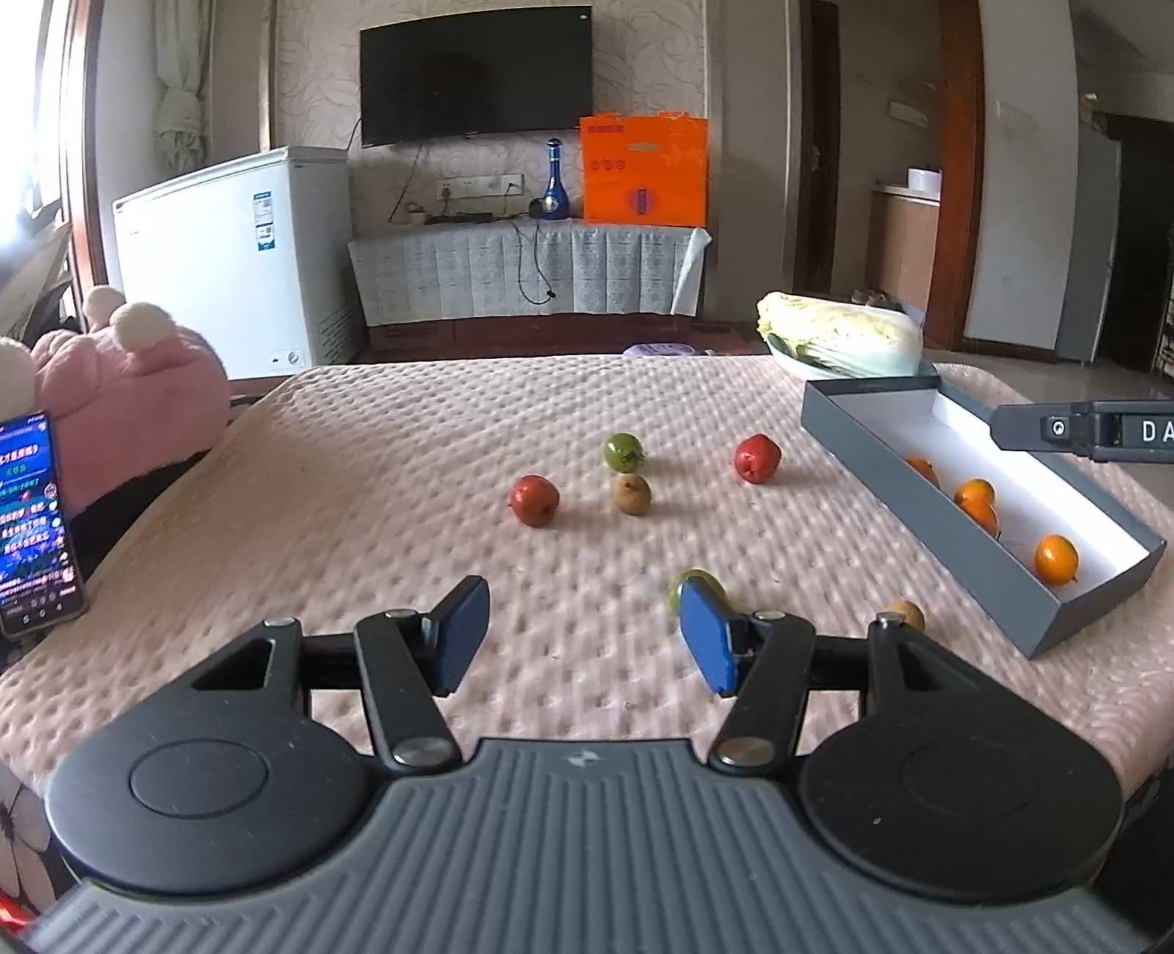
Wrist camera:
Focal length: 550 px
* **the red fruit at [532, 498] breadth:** 0.030 meters
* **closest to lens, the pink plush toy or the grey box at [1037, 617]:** the grey box
